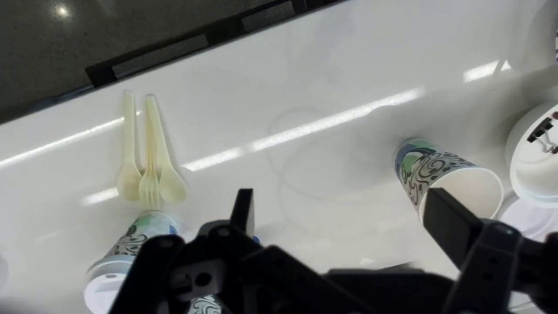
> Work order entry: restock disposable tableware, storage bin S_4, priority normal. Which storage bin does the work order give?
S_4
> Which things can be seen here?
There are patterned paper cups, pale disposable cutlery, white round items, a white table and parts of a black gripper.
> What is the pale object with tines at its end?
A fork
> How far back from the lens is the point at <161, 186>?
about 425 millimeters
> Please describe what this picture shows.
A black robot gripper is held over a shiny white surface with disposable cutlery and patterned cups on it.
